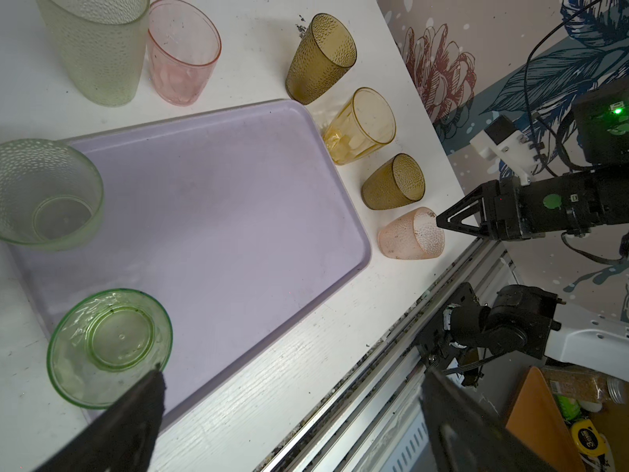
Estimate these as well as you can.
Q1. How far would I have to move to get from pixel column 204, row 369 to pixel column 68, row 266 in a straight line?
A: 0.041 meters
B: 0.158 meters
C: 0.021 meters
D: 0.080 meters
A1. B: 0.158 meters

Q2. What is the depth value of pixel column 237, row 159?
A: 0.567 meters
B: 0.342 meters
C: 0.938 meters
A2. B: 0.342 meters

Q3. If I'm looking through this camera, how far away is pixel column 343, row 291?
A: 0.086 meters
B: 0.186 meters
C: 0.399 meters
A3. C: 0.399 meters

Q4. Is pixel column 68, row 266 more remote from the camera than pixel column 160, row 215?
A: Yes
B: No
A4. B: No

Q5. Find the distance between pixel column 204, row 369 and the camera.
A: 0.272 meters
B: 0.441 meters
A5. A: 0.272 meters

